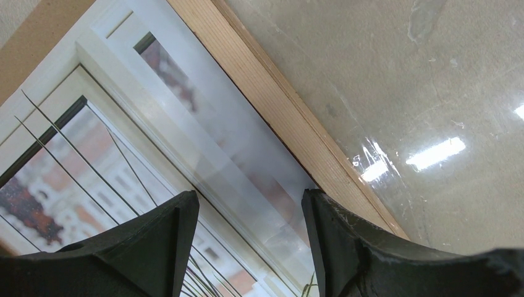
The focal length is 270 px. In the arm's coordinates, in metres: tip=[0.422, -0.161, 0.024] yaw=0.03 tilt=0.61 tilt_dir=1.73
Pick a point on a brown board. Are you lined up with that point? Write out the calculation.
Brown board: at (36, 37)
Going straight down, the gripper lands at: (252, 196)
Gap right in the picture ≈ -0.113 m
Gap up in the picture ≈ 0.082 m
Picture right, in the arm's axes = (cos(yaw), sin(yaw)) = (cos(0.03), sin(0.03)) = (1.000, 0.030)
Picture up, in the arm's axes = (-sin(yaw), cos(yaw)) = (-0.030, 1.000)
Move = gap right * picture right + gap up * picture up = -0.113 * (1.000, 0.030) + 0.082 * (-0.030, 1.000) = (-0.115, 0.079) m
Goal = tip + move = (0.422, -0.161) + (-0.115, 0.079) = (0.307, -0.082) m
Distance to move = sqrt((-0.115)^2 + 0.079^2) = 0.140 m
Lined up (within 0.02 m)? 0.140 >= 0.02, so no
